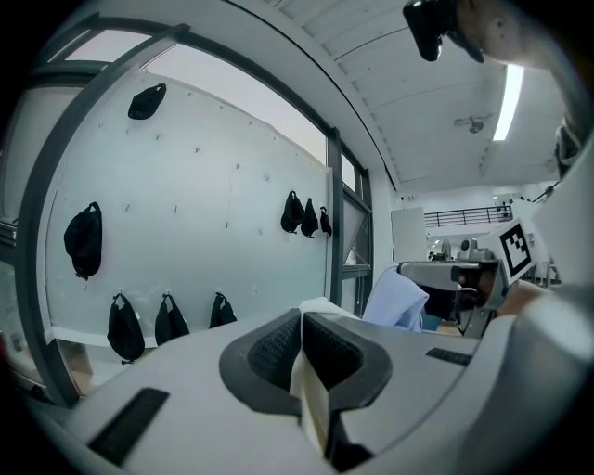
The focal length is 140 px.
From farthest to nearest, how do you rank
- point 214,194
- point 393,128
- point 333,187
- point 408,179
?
point 408,179, point 393,128, point 333,187, point 214,194

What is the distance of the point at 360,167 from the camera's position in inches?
74.57

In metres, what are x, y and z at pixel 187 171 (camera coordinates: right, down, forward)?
(-0.486, -0.295, 0.471)

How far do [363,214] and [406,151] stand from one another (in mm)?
1387

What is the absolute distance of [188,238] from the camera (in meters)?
0.479

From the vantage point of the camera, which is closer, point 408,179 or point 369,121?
point 369,121

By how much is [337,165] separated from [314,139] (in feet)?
1.120

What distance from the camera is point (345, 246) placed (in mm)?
1423

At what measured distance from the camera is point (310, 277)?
979mm

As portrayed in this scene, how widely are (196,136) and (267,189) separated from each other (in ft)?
1.504

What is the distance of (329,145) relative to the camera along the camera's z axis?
1304 millimetres

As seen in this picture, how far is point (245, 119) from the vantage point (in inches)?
26.01

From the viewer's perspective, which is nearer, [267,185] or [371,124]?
[267,185]

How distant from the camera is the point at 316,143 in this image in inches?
47.25

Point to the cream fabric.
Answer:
[309,389]

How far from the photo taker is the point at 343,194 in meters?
1.353

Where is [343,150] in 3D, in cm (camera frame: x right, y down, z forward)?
(52.5, -111.7, 155.4)

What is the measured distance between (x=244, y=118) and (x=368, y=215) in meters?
1.760
